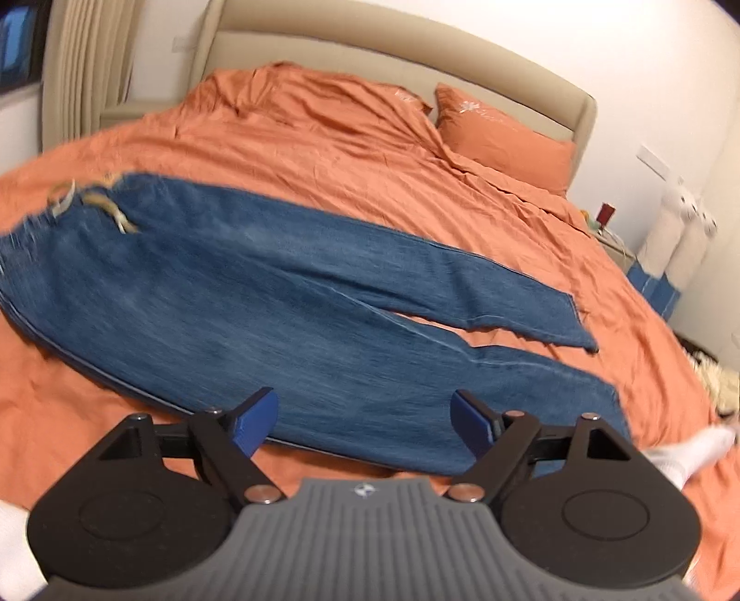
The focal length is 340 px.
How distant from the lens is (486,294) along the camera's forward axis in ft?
1.727

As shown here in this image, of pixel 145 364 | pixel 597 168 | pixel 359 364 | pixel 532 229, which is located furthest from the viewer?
pixel 597 168

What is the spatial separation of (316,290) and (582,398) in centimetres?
38.2

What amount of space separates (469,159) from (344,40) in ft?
2.589

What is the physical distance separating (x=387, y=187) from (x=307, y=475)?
2.249 feet

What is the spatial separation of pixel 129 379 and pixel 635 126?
235.4 centimetres

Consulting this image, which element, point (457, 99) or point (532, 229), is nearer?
point (532, 229)

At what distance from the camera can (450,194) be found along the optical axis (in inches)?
33.85

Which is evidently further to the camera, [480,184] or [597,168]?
[597,168]

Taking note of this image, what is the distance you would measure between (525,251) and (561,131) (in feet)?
3.821

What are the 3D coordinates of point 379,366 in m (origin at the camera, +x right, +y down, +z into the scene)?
(0.013, 0.058, 0.363)

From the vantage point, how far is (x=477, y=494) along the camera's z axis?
0.182 feet

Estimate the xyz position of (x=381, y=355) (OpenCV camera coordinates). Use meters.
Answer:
(0.015, 0.048, 0.373)

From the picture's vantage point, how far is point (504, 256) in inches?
26.12

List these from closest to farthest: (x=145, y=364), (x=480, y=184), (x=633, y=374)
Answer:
(x=145, y=364) → (x=633, y=374) → (x=480, y=184)

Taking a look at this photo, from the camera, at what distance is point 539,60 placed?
1208mm

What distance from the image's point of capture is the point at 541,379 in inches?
15.55

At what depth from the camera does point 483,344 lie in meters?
0.448

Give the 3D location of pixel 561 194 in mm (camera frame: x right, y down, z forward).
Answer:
(848, -509, 1272)

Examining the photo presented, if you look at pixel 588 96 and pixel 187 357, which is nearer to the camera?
pixel 187 357

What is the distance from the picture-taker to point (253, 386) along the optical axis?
0.962 ft

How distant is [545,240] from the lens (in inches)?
32.46

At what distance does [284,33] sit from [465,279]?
1438 mm
